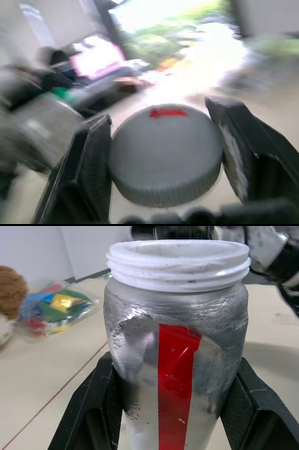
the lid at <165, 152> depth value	8 centimeters.
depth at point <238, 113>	8 centimeters.
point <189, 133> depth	9 centimeters.
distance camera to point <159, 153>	8 centimeters.
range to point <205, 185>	7 centimeters.
